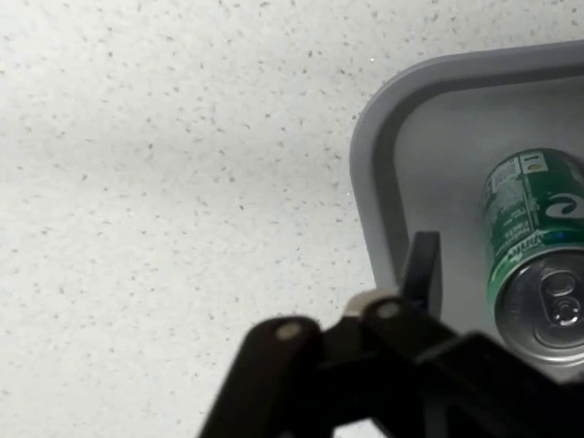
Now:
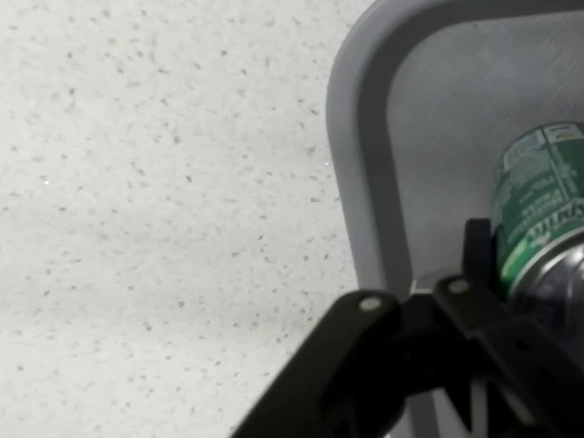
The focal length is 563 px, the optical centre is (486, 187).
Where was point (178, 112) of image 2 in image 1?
[233, 160]
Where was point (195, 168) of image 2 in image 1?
[246, 200]
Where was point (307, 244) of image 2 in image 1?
[334, 252]
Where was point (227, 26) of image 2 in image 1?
[269, 97]
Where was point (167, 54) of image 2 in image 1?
[223, 118]
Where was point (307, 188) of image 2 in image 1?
[332, 212]
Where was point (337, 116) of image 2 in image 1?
[358, 165]
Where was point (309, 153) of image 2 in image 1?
[334, 186]
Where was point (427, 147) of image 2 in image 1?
[425, 181]
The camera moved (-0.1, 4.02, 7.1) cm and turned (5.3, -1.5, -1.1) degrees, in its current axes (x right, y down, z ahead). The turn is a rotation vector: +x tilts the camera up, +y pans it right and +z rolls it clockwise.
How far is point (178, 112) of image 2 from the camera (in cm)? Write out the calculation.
Same point in image 1: (233, 160)
Lens distortion: small
Without the rotation = (233, 160) rotated by (-5.3, 1.5, 1.1) degrees = (251, 207)
Disparity in y = 207 - 112 = 95 px
Pixels from centre = 207 - 187 = 20 px
Depth = (focal length * move down - pixels from centre * move ahead) / disparity = (563 * 4.02 - 20 * 7.1) / 95 = (2263.26 - 142) / 95 = 2121.26 / 95 = 22.3 cm
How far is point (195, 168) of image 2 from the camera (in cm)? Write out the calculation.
Same point in image 1: (246, 200)
Lens distortion: small
Without the rotation = (246, 200) rotated by (-5.3, 1.5, 1.1) degrees = (261, 247)
Disparity in y = 247 - 168 = 79 px
Pixels from centre = 247 - 187 = 60 px
Depth = (focal length * move down - pixels from centre * move ahead) / disparity = (563 * 4.02 - 60 * 7.1) / 79 = (2263.26 - 426) / 79 = 1837.26 / 79 = 23.3 cm
